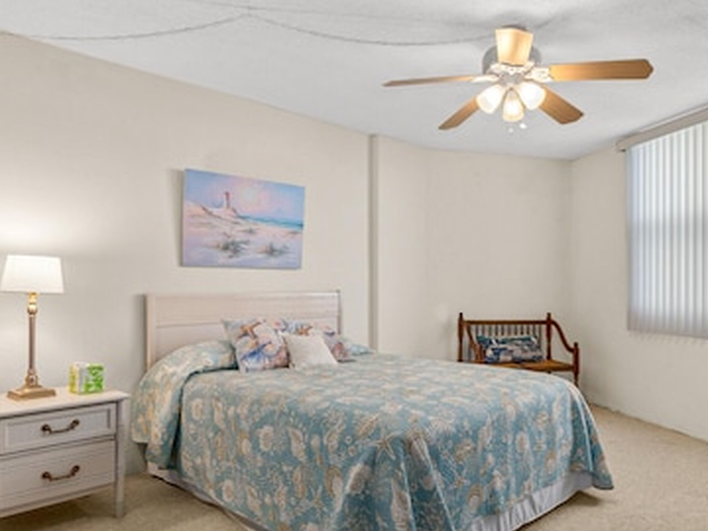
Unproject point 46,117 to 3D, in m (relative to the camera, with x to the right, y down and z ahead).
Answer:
(-1.79, -0.86, 3.52)

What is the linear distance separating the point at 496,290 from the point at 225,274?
9.42ft

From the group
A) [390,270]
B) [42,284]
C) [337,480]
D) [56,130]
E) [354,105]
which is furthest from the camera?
[390,270]

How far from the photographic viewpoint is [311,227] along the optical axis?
186 inches

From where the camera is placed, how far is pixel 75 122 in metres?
3.62

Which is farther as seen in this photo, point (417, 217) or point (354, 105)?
point (417, 217)

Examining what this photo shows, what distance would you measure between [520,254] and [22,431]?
15.1 ft

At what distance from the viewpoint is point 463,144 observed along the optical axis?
17.8 ft

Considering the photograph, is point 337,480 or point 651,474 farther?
point 651,474

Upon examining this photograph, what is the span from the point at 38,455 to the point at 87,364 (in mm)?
604

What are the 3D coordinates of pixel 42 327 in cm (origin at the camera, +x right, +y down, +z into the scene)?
(-180, 37, 344)

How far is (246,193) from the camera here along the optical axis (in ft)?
14.1

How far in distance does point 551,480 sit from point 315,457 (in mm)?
1374

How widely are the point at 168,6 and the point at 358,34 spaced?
3.20ft

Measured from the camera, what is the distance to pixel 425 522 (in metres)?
2.20

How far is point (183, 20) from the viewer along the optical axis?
123 inches

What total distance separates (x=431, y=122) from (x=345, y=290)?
5.30 ft

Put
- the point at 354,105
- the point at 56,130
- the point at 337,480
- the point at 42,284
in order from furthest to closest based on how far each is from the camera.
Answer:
the point at 354,105 → the point at 56,130 → the point at 42,284 → the point at 337,480

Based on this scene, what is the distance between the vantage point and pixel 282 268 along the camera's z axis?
4502mm

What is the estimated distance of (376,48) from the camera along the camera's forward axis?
3.32 meters

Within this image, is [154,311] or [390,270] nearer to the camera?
[154,311]

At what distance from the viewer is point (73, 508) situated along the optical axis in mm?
3218

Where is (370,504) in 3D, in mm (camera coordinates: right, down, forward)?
(74, 945, 2159)
